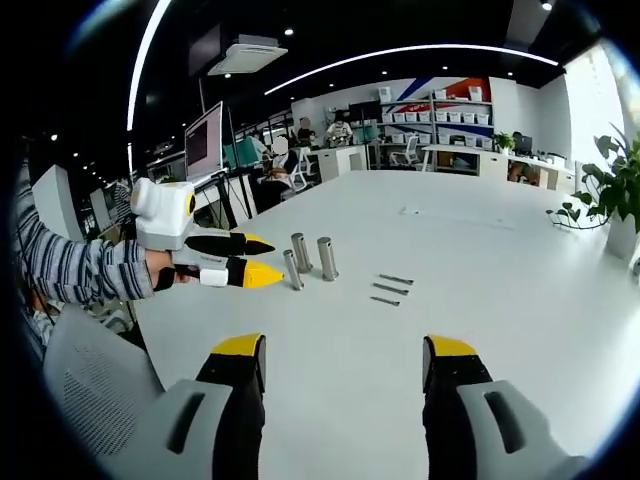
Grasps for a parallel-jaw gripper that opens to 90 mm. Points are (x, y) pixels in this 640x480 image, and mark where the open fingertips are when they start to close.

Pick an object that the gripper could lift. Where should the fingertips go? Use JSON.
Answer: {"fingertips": [[313, 261], [341, 256]]}

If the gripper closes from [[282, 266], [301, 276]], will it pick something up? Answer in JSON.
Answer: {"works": true}

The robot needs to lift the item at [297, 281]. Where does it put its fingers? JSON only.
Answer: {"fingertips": [[281, 274], [304, 267]]}

